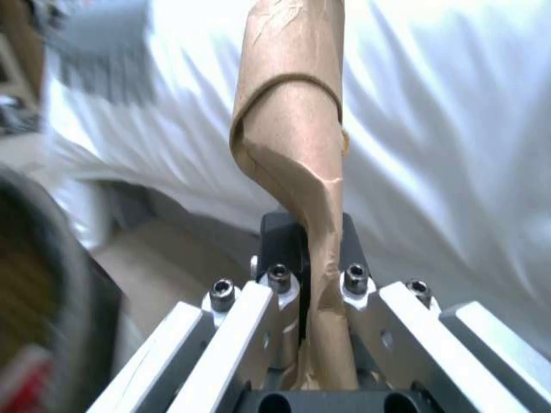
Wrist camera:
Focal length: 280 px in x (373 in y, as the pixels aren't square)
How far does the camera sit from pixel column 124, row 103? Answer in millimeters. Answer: 616 mm from the camera.
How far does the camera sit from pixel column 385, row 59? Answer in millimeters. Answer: 288 mm from the camera.
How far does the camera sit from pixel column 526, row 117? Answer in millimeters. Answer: 234 mm from the camera.
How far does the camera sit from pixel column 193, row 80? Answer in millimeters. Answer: 453 mm from the camera.
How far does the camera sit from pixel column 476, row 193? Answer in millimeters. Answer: 267 mm from the camera.
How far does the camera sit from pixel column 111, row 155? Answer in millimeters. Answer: 756 mm from the camera.
